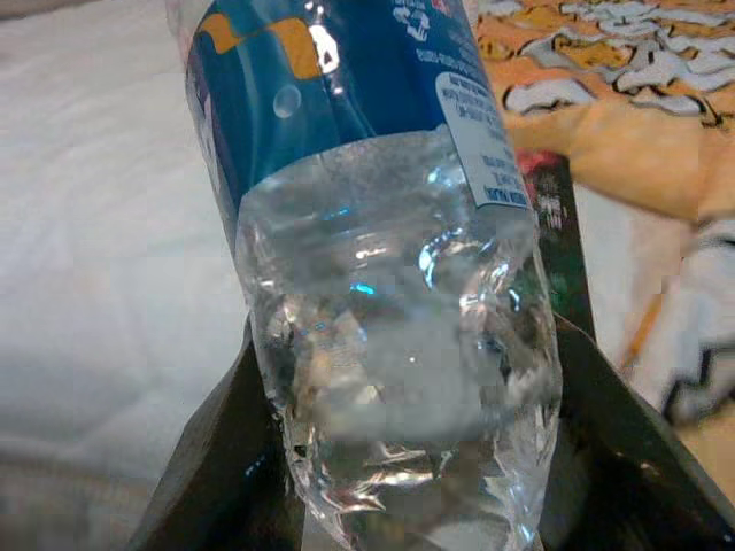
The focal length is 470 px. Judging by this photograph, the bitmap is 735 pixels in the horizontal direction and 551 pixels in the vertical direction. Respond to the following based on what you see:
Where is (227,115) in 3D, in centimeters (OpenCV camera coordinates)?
(-2.2, -2.5, 7.2)

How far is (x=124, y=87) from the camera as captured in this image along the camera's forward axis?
1.807ft

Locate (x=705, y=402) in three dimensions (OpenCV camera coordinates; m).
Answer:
(0.148, 0.055, 0.202)

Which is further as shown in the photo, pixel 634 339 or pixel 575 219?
pixel 575 219

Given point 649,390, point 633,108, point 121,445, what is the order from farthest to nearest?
point 633,108 → point 121,445 → point 649,390

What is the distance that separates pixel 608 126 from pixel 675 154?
52mm

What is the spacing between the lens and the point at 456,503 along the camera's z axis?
2.70 inches

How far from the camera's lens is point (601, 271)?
10.70 inches

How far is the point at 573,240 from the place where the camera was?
0.287m

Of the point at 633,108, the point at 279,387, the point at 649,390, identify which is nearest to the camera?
the point at 279,387

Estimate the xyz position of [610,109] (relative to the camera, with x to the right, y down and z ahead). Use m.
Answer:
(0.190, -0.129, 0.360)

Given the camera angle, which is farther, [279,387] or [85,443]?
[85,443]

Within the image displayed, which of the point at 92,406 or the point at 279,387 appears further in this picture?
the point at 92,406

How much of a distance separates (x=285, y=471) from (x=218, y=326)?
21.3cm

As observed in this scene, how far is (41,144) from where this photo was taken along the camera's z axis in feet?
1.433

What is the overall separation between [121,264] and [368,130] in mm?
288

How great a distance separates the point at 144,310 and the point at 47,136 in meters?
0.289

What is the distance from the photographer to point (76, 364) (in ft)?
0.888

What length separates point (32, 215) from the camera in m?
0.346

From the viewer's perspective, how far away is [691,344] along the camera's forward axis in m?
0.217

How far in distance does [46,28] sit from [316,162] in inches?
38.83

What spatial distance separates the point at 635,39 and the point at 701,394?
1.980 feet

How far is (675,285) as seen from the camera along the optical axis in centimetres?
24.0
